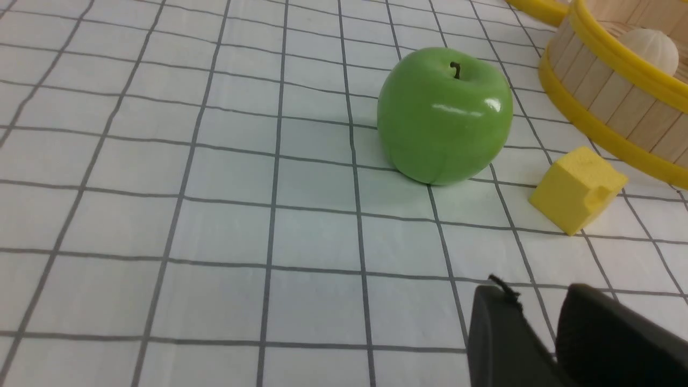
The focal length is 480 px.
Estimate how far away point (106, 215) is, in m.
0.23
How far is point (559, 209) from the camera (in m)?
0.29
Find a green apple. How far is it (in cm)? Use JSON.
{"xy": [443, 113], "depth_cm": 25.5}
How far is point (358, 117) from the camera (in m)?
0.33
